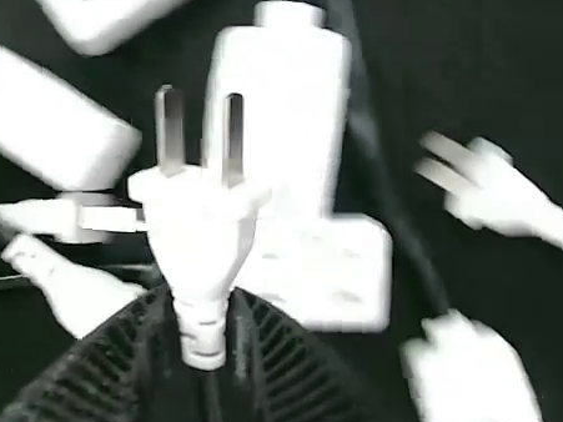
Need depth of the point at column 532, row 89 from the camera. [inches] 7.0 in
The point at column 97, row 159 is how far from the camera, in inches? 5.6 in
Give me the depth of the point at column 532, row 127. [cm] 17.8 cm
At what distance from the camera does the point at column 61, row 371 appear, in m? 0.097 m
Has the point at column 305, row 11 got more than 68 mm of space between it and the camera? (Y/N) Y
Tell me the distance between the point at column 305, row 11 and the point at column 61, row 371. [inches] 4.2 in
